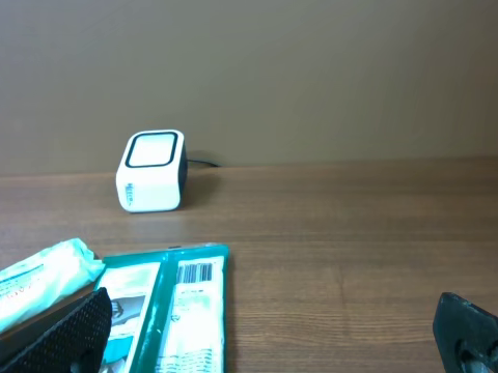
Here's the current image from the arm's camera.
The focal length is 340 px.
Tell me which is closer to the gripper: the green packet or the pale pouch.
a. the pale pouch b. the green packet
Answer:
b. the green packet
